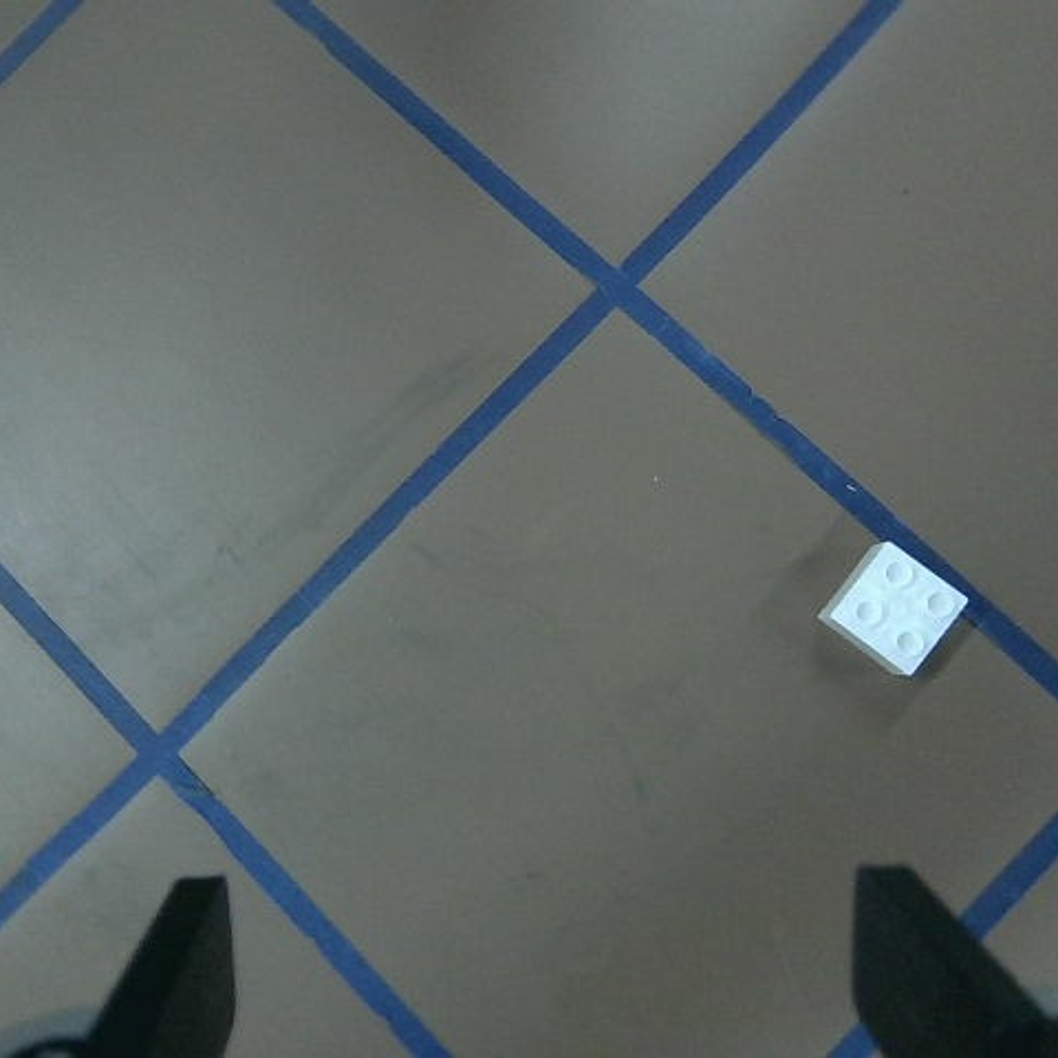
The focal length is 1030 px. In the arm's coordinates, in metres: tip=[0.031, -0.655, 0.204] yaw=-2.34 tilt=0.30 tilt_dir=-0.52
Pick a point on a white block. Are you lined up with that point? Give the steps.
White block: at (893, 607)
Where the gripper would land: (544, 795)
Gap right in the picture ≈ 0.116 m
Gap up in the picture ≈ 0.059 m
Picture right, in the arm's axes = (cos(yaw), sin(yaw)) = (cos(-2.34), sin(-2.34)) = (-0.696, -0.718)
Picture up, in the arm's axes = (-sin(yaw), cos(yaw)) = (0.718, -0.696)
Move = gap right * picture right + gap up * picture up = 0.116 * (-0.696, -0.718) + 0.059 * (0.718, -0.696) = (-0.038, -0.124) m
New position = tip + move = (0.031, -0.655) + (-0.038, -0.124) = (-0.007, -0.779) m
Length of the move = sqrt((-0.038)^2 + (-0.124)^2) = 0.130 m
Lined up (within 0.02 m)? 0.130 >= 0.02, so no
